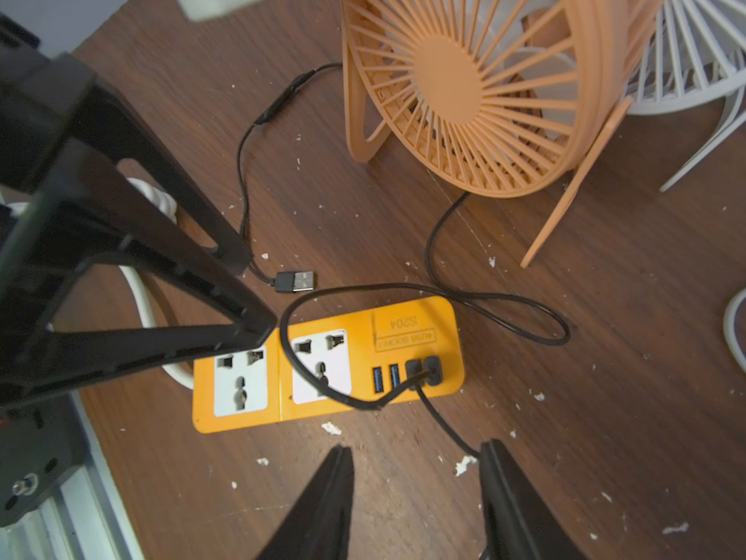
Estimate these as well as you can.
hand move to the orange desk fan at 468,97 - 1.1 in to the right / 3.7 in up / 3.7 in forward
